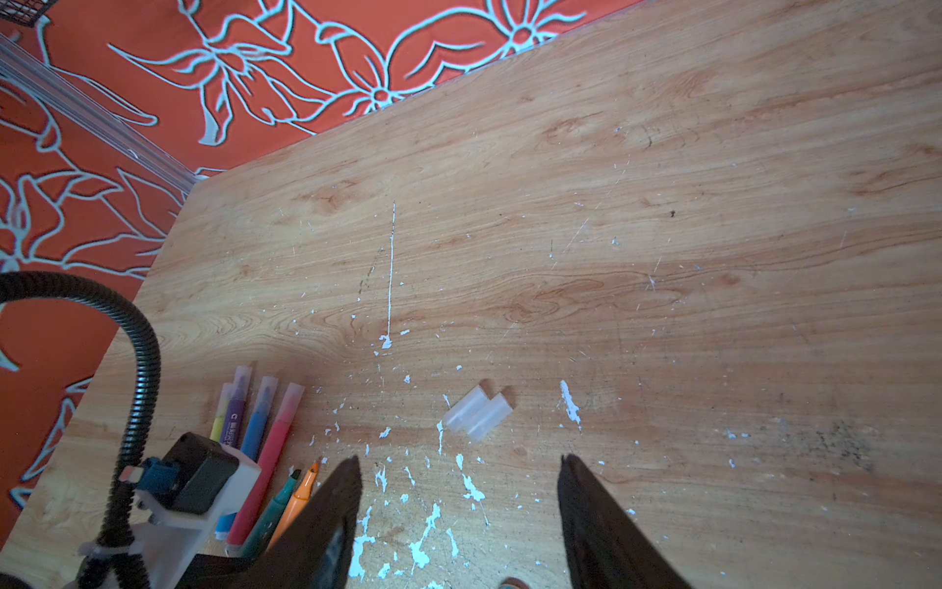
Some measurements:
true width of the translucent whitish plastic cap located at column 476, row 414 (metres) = 0.041
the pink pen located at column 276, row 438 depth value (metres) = 0.313
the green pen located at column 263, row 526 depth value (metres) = 0.277
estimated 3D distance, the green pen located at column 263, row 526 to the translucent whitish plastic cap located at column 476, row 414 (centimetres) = 20.5
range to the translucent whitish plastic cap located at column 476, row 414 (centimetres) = 24.7
